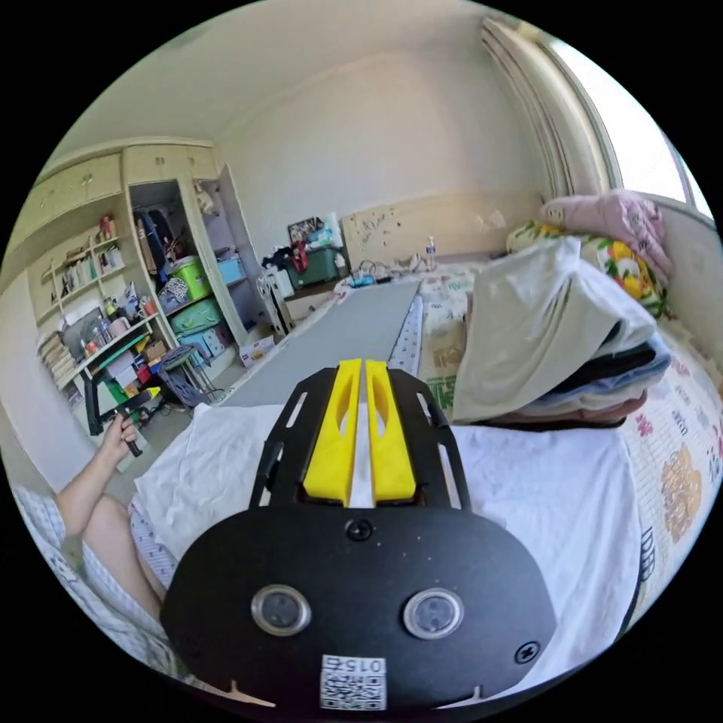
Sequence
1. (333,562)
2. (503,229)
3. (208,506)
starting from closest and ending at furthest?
(333,562), (208,506), (503,229)

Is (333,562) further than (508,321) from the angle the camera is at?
No

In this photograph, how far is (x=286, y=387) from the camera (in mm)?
627

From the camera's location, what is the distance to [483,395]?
34.2 cm

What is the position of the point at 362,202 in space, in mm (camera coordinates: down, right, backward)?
(-1850, -28, -1926)

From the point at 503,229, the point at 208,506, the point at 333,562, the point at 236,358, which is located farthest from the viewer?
the point at 236,358

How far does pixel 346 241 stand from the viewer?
6.986 feet

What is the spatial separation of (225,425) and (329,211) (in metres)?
2.512

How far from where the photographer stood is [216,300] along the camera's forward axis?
2.242m

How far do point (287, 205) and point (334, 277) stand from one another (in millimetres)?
1169

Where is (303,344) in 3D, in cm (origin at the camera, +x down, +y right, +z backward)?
(-11.8, -27.6, -92.2)

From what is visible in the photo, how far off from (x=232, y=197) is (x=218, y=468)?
3400mm

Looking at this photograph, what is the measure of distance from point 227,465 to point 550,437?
1.973ft

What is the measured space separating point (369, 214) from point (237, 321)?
2.090 metres

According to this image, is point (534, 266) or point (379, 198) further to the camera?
point (379, 198)

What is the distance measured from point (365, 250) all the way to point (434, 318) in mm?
1727

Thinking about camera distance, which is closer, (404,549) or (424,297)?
(404,549)

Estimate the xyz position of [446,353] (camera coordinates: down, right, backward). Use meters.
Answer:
(-0.051, 0.234, -0.592)

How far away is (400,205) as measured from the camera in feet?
5.981

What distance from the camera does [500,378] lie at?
323 mm

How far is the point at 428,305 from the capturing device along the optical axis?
38.93 inches

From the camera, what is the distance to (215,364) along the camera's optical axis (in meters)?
2.298

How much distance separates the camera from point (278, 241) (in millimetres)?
2321
